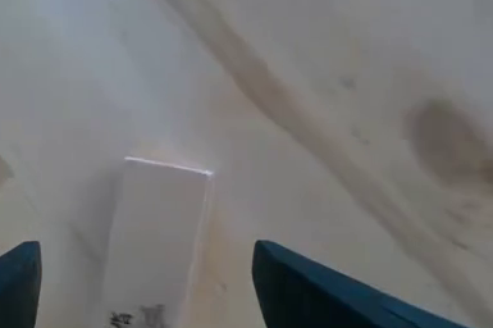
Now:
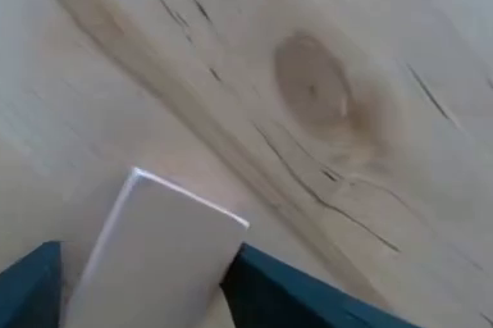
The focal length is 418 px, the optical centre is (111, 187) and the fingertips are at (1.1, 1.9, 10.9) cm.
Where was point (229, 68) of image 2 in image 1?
[368, 128]
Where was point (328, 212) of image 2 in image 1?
[455, 248]
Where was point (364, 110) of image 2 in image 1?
out of view
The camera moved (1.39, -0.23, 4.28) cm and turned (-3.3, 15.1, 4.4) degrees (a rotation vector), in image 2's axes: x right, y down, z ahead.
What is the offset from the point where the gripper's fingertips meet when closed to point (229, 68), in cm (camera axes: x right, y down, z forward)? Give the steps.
Same point in image 1: (368, 128)
Lens distortion: small
Corrected for the turn = (368, 128) rotated by (3.3, -15.1, -4.4) degrees = (231, 97)
Disparity in y = 97 - 68 = 29 px
Pixels from centre = 97 - 187 = -90 px
Depth = (focal length * move down - pixels from centre * move ahead) / disparity = (418 * (-0.23) - (-90) * 4.28) / 29 = (-96.14 - (-385.2)) / 29 = 289.06 / 29 = 10.0 cm
Right of the camera = (x - centre x) * depth / focal length = (229 - 111) * 10.0 / 418 = 2.8 cm
Down from the camera = (y - centre y) * depth / focal length = (68 - 187) * 10.0 / 418 = -2.8 cm
From the fingertips = (right, down, depth) - fingertips = (2.8, -2.8, 10.0) - (1.1, 1.9, 10.9) = (1.7, -4.7, -0.9) cm
Between the fingers? no
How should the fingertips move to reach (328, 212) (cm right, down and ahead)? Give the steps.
Same point in image 1: (455, 248)
Lens distortion: small, but the shift is too small to rely on once the turn is undone
Depth by eye: about 10.0 cm
Right of the camera = (x - centre x) * depth / focal length = (328 - 111) * 10.0 / 418 = 5.2 cm
Down from the camera = (y - centre y) * depth / focal length = (212 - 187) * 10.0 / 418 = 0.6 cm
From the fingertips = (right, down, depth) - fingertips = (5.2, 0.6, 10.0) - (1.1, 1.9, 10.9) = (4.1, -1.3, -0.9) cm
Between the fingers? maybe
